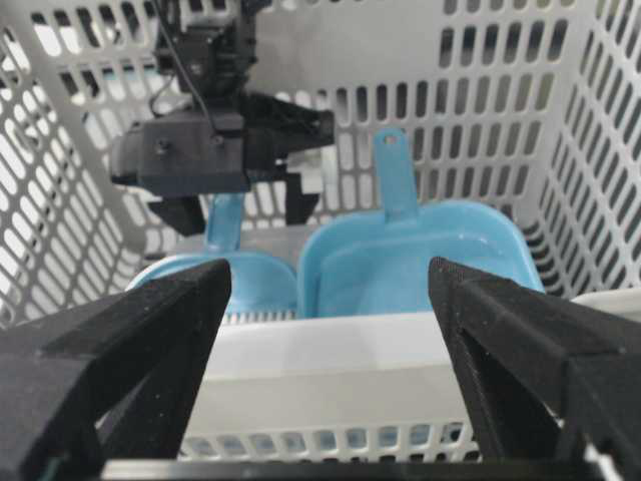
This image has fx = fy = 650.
Question: How far away from the viewer does the spot at (411, 343) sit? Measure in cm.
Answer: 21.5 cm.

Question: Which is the closer of the two, the spot at (502, 68) or the spot at (288, 421)?
Answer: The spot at (288, 421).

Question: is the spot at (231, 41) behind the spot at (441, 59) depth-wise
True or false?
Answer: False.

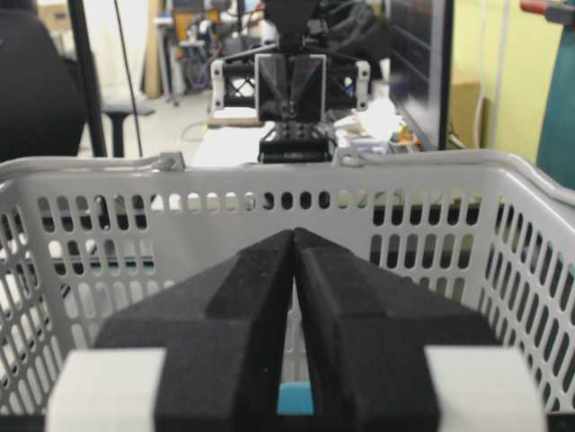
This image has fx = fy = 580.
Question: How far away from the viewer does the spot at (433, 352) sit? Measure in cm.
Answer: 7.8 cm.

Question: Which is the closer of the two, the spot at (310, 253) or the spot at (110, 35)?
Answer: The spot at (310, 253).

Question: is the spot at (517, 192) behind the spot at (468, 354) depth-wise
True or false?
Answer: True.

